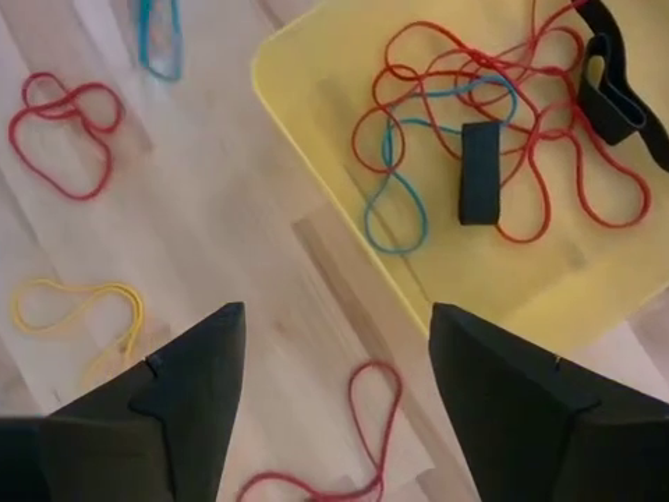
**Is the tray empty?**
No, it isn't.

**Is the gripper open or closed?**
The gripper is open.

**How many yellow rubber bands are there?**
One yellow rubber band.

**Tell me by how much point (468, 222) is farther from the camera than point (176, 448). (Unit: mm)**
189 millimetres

